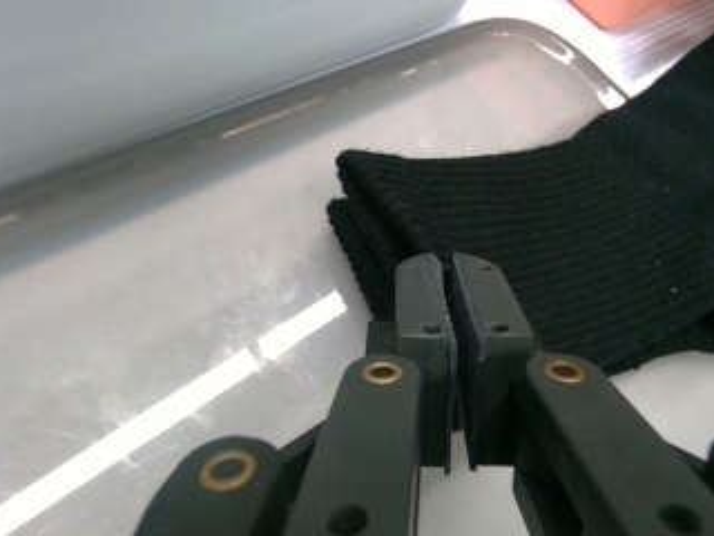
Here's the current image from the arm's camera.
[request] Guess how far the spot at pixel (329,177) is from the lens.
Options: 16in | 6in | 10in | 4in
[reply] 6in
[request] What distance is there between the spot at pixel (157,68) and the black sock located at (634,224)?
Options: 2in | 6in | 3in | 4in
[reply] 6in
[request] dist the spot at pixel (85,329) to the spot at pixel (329,177)?
Options: 5in | 3in | 2in | 1in
[reply] 3in
[request] Which would the camera see as farther away: the spot at pixel (527,77) or the black sock located at (634,224)?
Options: the black sock located at (634,224) | the spot at pixel (527,77)
[reply] the spot at pixel (527,77)
[request] How far apart, point to point, are the spot at pixel (527,77) and the spot at pixel (199,231)?
Options: 6in | 4in
[reply] 6in
[request] What's the camera depth reading for the spot at pixel (85,329)?
Options: 2in | 5in
[reply] 5in
